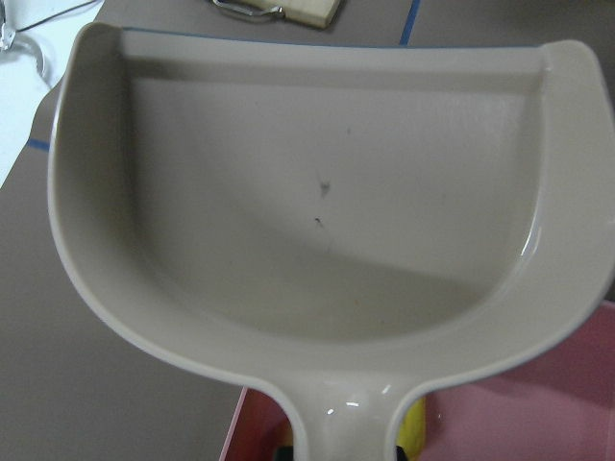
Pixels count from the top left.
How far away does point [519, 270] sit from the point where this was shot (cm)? roughly 20.7 cm
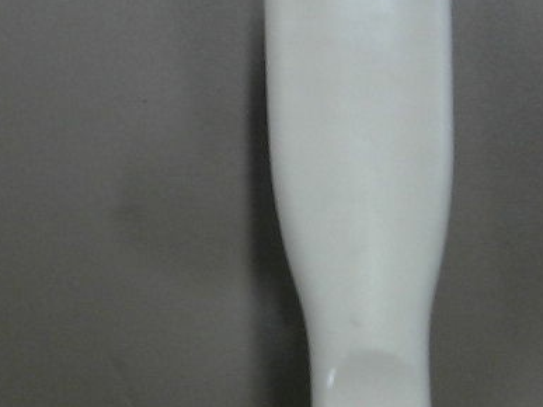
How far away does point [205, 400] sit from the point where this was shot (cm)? roughly 25.4 cm
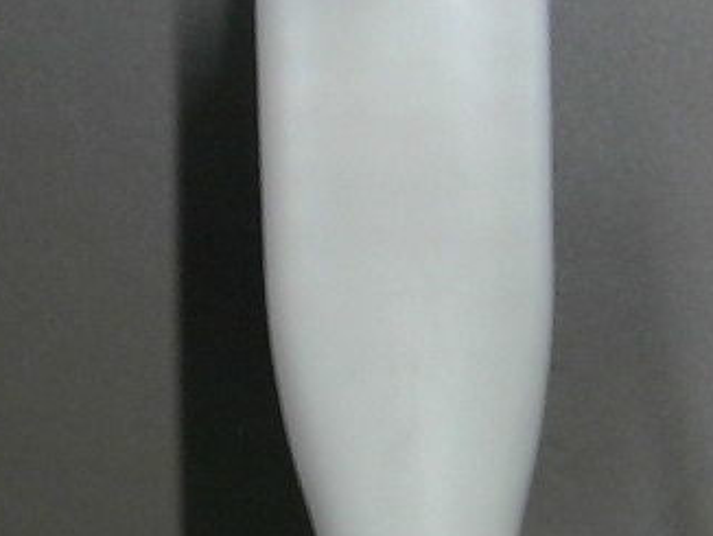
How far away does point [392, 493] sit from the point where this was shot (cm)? roughly 12.3 cm
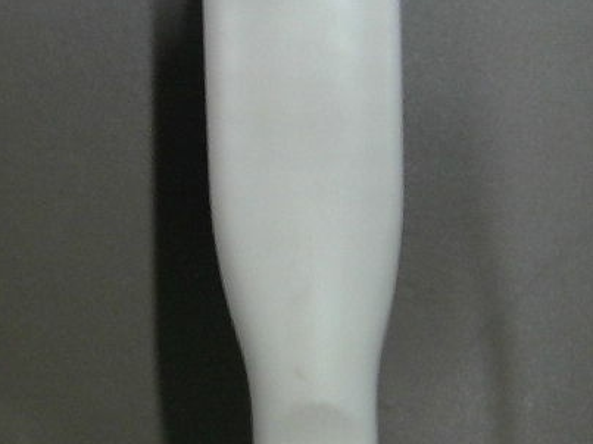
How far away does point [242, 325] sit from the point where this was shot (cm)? roughly 13.0 cm
